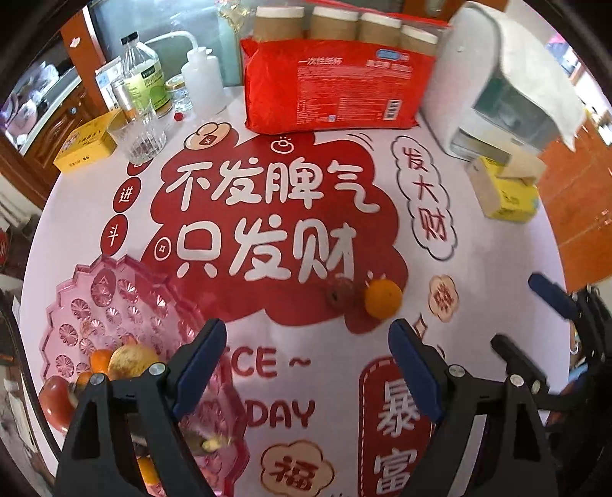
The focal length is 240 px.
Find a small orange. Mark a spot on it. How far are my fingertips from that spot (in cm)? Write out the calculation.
Where the fingertips would meet: pixel (304, 320), depth ≈ 13.1 cm
Small orange: pixel (383, 296), depth ≈ 21.3 cm
Forward = object depth - fingertip depth = 21.3 - 13.1 = 8.2 cm
Right of the fingertips ≈ 7.5 cm
Down from the fingertips ≈ 0.0 cm
Total distance = √(forward² + right² + down²) = √(8.2² + 7.5² + 0.0²) = 11.1 cm
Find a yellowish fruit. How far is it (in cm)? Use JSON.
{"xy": [130, 361], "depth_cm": 15.3}
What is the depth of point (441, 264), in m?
0.26
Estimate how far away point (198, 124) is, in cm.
32.2
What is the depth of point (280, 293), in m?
0.24
